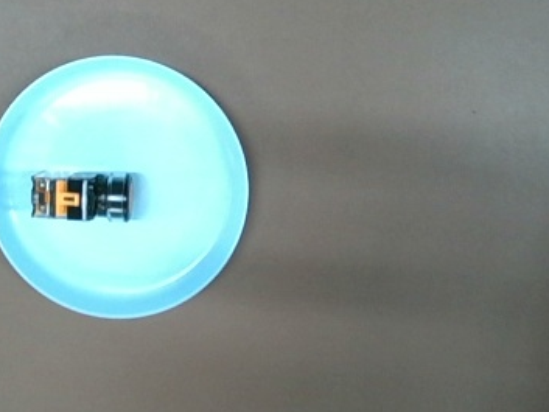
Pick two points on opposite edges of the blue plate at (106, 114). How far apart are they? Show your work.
True size ~ 18.6 cm
Edges: (116, 56), (116, 317)
Size in the image = 317 - 56 = 261 px
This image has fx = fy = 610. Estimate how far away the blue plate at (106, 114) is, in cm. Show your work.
Distance = focal length * true size / size in the image = 610 * 18.6 / 261 = 43.5 cm
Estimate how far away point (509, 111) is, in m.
0.42
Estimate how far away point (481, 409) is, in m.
0.47
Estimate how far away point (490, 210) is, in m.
0.44
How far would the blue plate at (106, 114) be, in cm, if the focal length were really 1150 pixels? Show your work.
Distance = focal length * true size / size in the image = 1150 * 18.6 / 261 = 82.0 cm
